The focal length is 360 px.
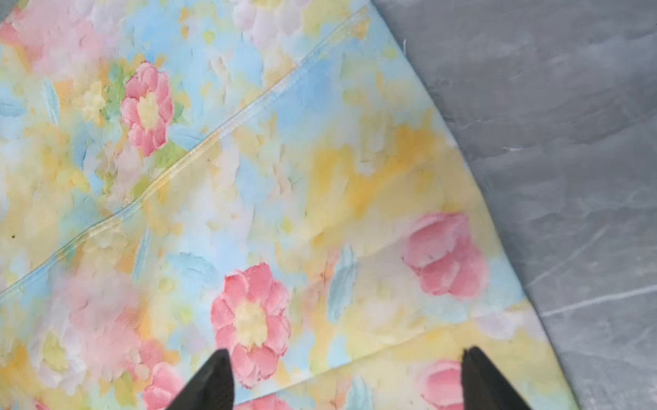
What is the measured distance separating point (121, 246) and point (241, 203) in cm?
9.2

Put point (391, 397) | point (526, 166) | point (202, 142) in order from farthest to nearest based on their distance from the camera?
1. point (202, 142)
2. point (391, 397)
3. point (526, 166)

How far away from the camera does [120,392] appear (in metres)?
0.238

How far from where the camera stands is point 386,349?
16.5 cm

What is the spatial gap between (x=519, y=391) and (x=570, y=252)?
0.179 ft

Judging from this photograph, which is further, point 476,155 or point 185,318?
point 185,318

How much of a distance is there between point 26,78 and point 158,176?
0.137m

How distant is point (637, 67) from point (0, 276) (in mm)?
399

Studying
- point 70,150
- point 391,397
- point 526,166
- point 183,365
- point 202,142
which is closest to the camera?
point 526,166

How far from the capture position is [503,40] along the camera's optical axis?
130 mm

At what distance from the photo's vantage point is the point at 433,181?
148mm

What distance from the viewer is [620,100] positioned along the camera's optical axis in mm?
117

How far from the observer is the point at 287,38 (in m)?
0.167

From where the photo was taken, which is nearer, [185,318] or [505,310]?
[505,310]

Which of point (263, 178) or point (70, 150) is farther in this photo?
point (70, 150)

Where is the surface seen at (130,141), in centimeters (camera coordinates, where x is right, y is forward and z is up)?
(-11.7, 21.7, 3.7)

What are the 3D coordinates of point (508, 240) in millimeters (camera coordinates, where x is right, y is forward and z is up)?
(70, 139, -12)

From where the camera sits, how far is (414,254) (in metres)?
0.155

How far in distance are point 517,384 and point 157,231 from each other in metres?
0.192

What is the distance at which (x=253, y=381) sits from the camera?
0.197 meters

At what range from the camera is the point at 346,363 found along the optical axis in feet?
0.570

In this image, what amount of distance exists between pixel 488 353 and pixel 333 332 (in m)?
0.067

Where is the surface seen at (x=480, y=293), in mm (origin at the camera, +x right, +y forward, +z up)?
(61, 145, -32)
